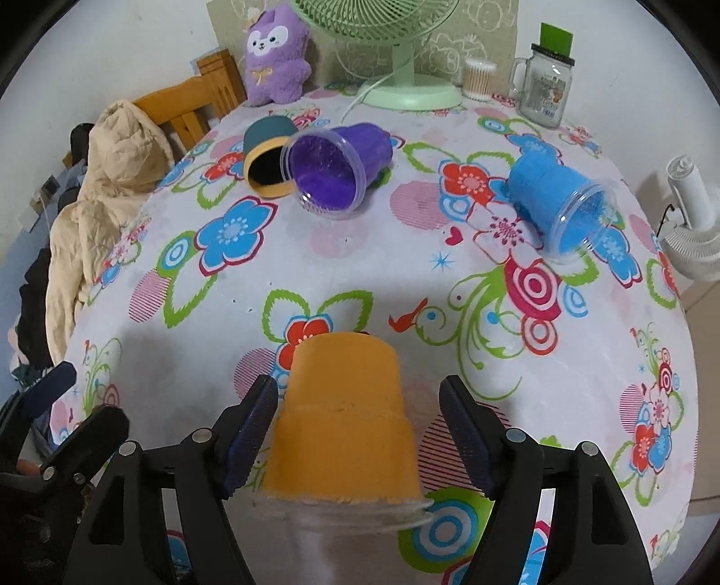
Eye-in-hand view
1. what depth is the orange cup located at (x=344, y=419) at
In this image, the depth of the orange cup located at (x=344, y=419) is roughly 0.095 meters.
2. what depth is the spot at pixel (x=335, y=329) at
In this image, the depth of the spot at pixel (x=335, y=329) is roughly 0.176 meters.
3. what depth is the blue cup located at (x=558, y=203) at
In this image, the depth of the blue cup located at (x=558, y=203) is roughly 0.144 meters.
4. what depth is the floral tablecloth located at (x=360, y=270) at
In this image, the depth of the floral tablecloth located at (x=360, y=270) is roughly 0.195 meters.
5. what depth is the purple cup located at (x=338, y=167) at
In this image, the depth of the purple cup located at (x=338, y=167) is roughly 0.242 meters.
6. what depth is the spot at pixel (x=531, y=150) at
In this image, the depth of the spot at pixel (x=531, y=150) is roughly 0.261 meters.
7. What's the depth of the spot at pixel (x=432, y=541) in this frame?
Seen from the camera, the spot at pixel (x=432, y=541) lies at a depth of 0.109 meters.
